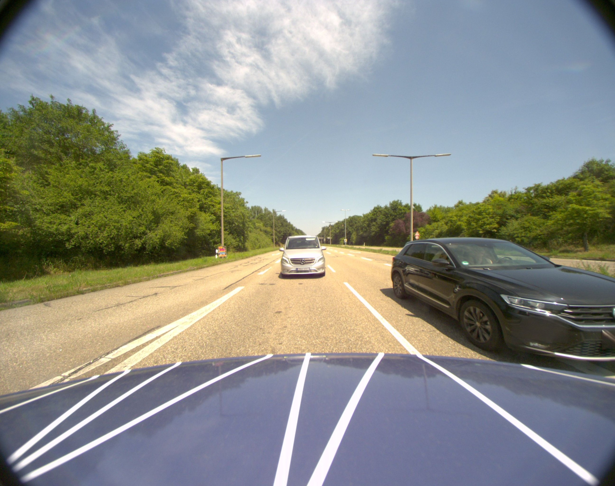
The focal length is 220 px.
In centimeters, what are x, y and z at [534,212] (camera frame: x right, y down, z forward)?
(2695, -386, 2581)

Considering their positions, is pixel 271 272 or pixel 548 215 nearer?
pixel 271 272

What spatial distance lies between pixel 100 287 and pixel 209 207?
1833 centimetres

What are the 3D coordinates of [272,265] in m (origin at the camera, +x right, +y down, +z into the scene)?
(-2.67, 1.44, 15.66)

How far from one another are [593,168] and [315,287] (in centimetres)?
3954

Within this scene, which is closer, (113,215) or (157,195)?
(113,215)

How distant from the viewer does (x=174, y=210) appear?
16437 millimetres

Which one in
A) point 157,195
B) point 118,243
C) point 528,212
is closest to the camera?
point 118,243

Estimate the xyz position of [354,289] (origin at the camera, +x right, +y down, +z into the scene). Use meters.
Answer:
(1.54, 1.47, 7.26)

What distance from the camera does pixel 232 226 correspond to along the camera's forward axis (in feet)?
113

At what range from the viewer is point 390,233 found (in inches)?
2409

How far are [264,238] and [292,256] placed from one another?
56212 millimetres

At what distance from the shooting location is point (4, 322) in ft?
16.0

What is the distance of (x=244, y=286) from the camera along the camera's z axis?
828 centimetres

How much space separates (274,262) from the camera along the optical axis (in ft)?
59.0

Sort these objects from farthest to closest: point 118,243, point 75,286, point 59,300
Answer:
point 118,243 > point 75,286 > point 59,300

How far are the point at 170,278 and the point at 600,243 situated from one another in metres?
34.2

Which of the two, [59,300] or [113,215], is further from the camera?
[113,215]

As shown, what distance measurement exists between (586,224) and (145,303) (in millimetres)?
32289

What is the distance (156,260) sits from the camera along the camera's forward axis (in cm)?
1760

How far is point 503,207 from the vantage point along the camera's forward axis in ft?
94.2

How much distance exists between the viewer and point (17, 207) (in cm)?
1210

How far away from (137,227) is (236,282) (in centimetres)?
955
